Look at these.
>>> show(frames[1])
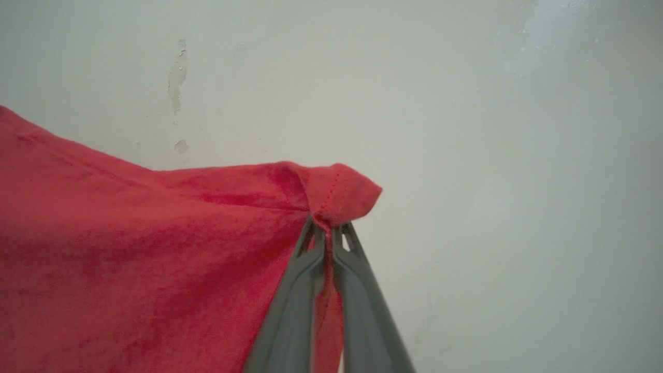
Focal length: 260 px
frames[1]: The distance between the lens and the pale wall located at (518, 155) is twenty-eight centimetres.
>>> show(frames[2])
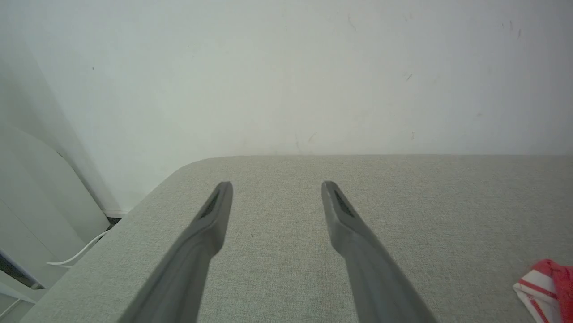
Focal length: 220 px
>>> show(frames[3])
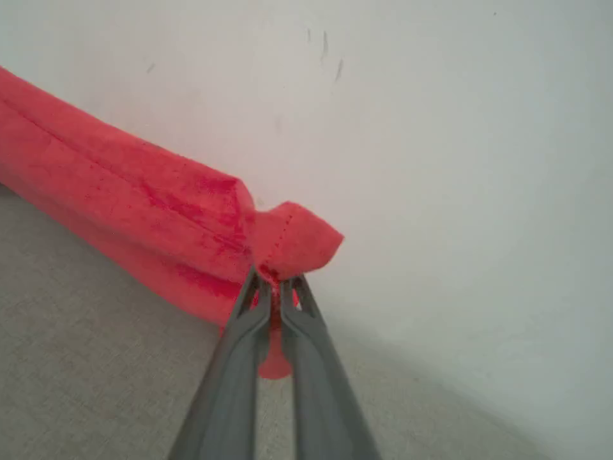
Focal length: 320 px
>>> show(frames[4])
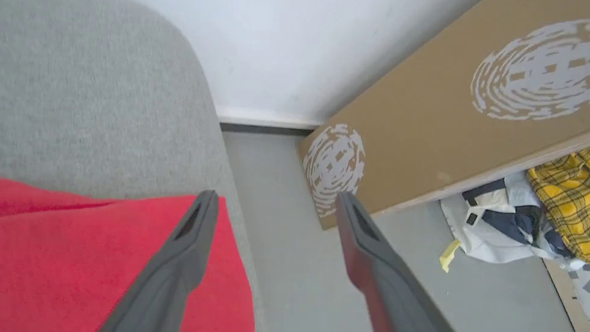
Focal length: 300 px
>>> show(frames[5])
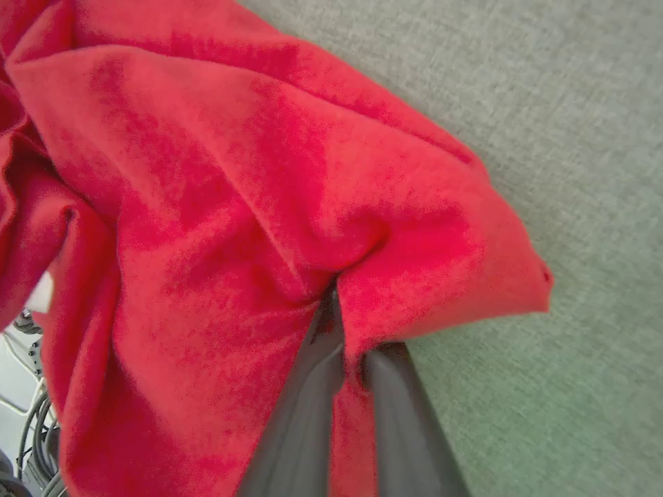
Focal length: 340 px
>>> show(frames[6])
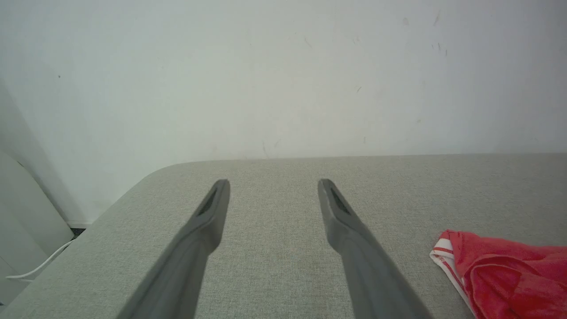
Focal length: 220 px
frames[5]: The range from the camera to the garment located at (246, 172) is nine centimetres.
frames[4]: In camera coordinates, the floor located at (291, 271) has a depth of sixty-two centimetres.
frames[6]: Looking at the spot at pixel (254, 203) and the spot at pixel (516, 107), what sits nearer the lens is the spot at pixel (254, 203).
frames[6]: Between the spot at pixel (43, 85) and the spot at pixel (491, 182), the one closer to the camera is the spot at pixel (491, 182).
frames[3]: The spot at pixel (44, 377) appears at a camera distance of eighteen centimetres.
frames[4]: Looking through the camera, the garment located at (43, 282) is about fifteen centimetres away.
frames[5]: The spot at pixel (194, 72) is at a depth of ten centimetres.
